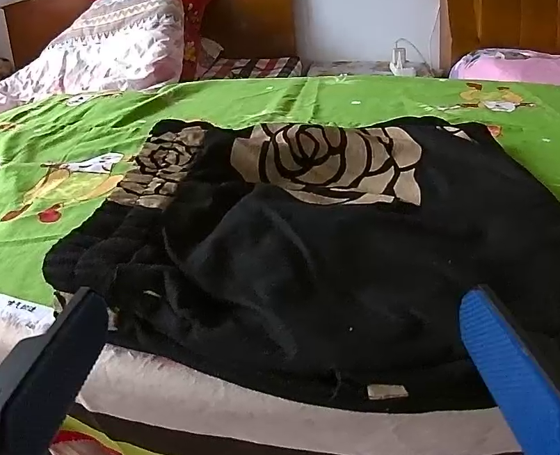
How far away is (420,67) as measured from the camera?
5.020 feet

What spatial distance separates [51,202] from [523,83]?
677 millimetres

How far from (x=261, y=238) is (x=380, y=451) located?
12.3cm

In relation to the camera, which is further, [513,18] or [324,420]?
[513,18]

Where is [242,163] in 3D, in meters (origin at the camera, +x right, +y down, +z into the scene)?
(-0.025, -0.042, 0.282)

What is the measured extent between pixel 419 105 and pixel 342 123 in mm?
125

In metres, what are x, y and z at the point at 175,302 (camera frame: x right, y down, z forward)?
(-0.043, 0.032, 0.174)

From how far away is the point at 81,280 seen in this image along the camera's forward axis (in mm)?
185

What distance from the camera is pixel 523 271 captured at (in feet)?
0.608

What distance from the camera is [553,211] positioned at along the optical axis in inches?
8.59

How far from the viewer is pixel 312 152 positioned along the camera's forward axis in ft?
0.976

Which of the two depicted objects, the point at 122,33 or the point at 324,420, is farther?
the point at 122,33

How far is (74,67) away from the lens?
51.48 inches

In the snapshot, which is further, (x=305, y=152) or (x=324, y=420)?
(x=305, y=152)

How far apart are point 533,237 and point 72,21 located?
2.102m

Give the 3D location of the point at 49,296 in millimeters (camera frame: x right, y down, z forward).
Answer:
(-141, 46, 236)

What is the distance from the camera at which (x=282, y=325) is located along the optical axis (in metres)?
0.169

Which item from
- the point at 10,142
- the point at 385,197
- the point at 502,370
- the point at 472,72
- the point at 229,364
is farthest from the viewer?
the point at 472,72

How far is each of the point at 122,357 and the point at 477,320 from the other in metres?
0.161

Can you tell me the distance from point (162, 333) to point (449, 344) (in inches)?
4.69

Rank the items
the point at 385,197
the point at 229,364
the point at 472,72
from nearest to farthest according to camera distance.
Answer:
1. the point at 229,364
2. the point at 385,197
3. the point at 472,72

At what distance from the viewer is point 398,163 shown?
293mm

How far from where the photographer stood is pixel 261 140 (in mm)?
297
